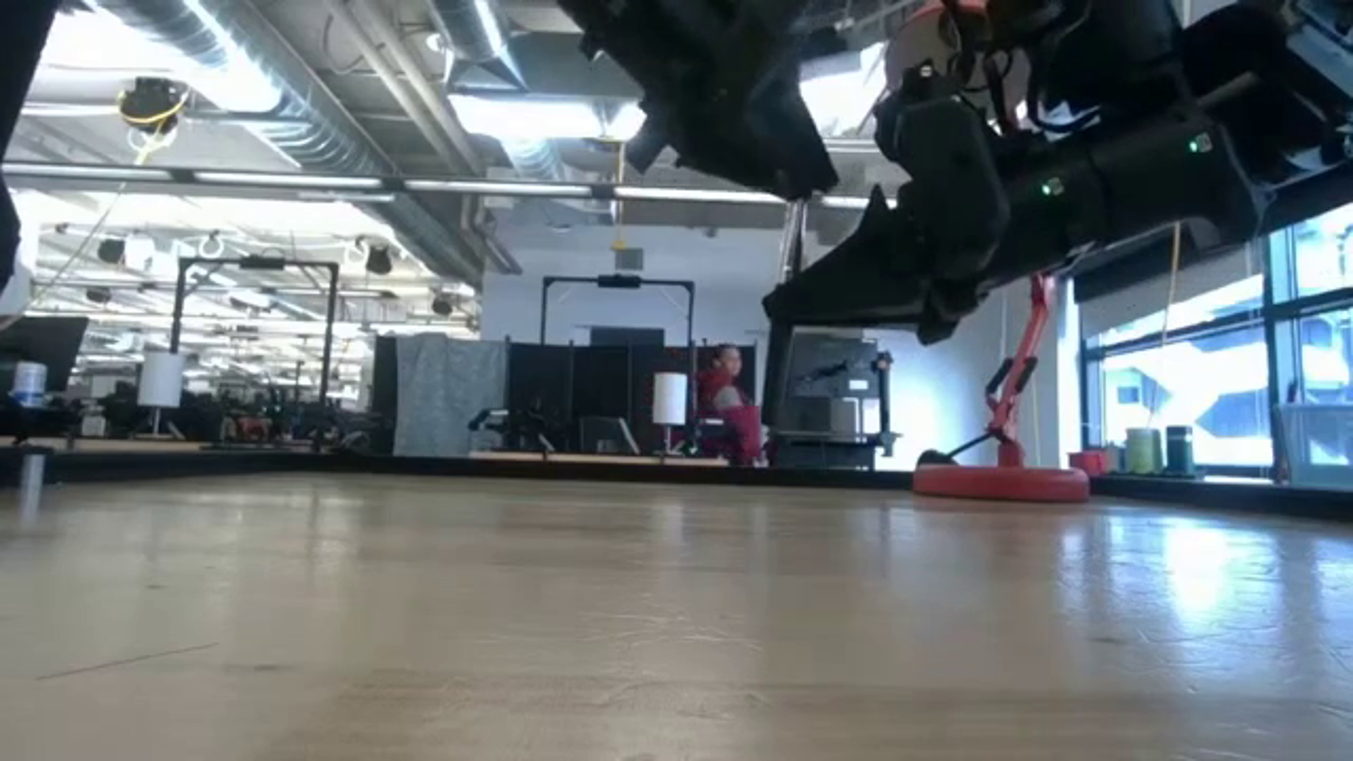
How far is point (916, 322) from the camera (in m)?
0.355
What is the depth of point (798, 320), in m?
0.360
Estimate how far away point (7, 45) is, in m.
0.380
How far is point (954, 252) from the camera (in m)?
0.252
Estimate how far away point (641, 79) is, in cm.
34.8
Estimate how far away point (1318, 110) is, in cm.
29.4
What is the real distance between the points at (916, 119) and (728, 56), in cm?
8.3
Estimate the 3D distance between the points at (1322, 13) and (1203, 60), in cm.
7.7
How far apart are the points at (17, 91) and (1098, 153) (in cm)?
56.8
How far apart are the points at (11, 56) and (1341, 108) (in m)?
0.663
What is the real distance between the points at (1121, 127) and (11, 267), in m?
0.587
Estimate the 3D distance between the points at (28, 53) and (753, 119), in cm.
41.3
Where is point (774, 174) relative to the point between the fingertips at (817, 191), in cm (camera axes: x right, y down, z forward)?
-2.3, -1.1, 0.6
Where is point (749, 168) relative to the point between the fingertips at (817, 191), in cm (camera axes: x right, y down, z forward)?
-3.7, -1.4, 0.3
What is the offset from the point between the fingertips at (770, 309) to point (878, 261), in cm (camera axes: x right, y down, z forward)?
4.7, -2.0, -3.1
